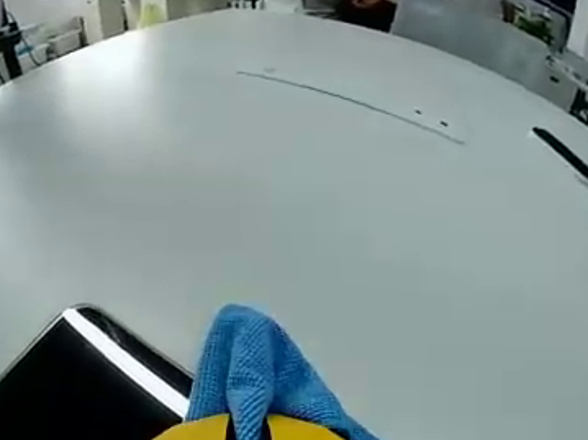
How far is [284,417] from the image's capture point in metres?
0.094

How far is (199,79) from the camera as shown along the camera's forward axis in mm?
395

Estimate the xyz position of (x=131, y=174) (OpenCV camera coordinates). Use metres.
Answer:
(-0.117, -0.036, 0.233)

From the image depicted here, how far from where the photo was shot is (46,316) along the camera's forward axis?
0.452 feet

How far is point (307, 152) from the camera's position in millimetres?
273

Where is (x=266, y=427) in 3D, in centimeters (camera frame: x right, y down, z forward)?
(-0.6, 6.1, 8.9)

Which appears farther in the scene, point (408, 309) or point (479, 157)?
point (479, 157)

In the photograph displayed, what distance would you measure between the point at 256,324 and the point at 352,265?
0.078 meters

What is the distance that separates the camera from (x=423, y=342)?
0.156m

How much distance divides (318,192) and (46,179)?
0.701 ft

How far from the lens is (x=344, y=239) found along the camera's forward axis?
20.3 centimetres

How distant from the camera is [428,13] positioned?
0.777 metres

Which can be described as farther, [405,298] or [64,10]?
[64,10]

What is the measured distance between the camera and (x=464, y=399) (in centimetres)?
13.4

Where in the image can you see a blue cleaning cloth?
[251,373]

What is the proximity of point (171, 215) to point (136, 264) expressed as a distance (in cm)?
4.3

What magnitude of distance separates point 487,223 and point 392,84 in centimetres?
28.3

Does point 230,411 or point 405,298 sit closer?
point 230,411
